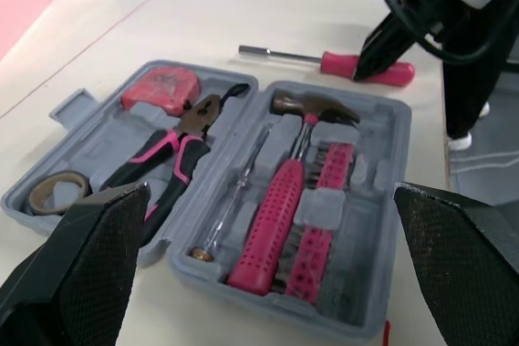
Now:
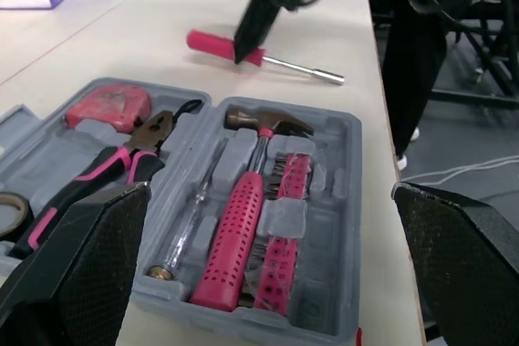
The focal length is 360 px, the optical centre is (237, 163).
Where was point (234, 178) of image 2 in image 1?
[276, 165]
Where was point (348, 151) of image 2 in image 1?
[395, 141]
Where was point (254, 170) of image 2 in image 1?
[296, 157]
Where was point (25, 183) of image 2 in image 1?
[86, 163]
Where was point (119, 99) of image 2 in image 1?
[170, 82]
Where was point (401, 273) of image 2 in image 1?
hidden
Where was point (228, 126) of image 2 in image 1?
[274, 111]
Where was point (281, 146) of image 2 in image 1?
[325, 134]
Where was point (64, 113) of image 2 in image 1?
[120, 96]
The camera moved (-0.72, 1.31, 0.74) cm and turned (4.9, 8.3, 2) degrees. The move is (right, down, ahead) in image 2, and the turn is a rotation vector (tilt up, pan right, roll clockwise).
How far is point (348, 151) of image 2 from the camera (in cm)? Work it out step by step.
Same point in image 1: (395, 141)
Lens distortion: small
Without the rotation = (395, 141) rotated by (-4.9, -8.3, -2) degrees = (336, 168)
Parallax in y = 168 - 151 = 17 px
Pixels from centre = 168 - 163 = 5 px
Depth = (focal length · move down - pixels from centre · move ahead) / parallax = (360 · 1.31 - 5 · 0.74) / 17 = (471.6 - 3.7) / 17 = 467.9 / 17 = 27.5 cm
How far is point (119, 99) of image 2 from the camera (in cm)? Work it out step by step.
Same point in image 1: (170, 82)
Lens distortion: small
Without the rotation = (170, 82) rotated by (-4.9, -8.3, -2) degrees = (113, 115)
Parallax in y = 115 - 99 = 16 px
Pixels from centre = 115 - 163 = -48 px
Depth = (focal length · move down - pixels from centre · move ahead) / parallax = (360 · 1.31 - (-48) · 0.74) / 16 = (471.6 - (-35.52)) / 16 = 507.12 / 16 = 31.7 cm
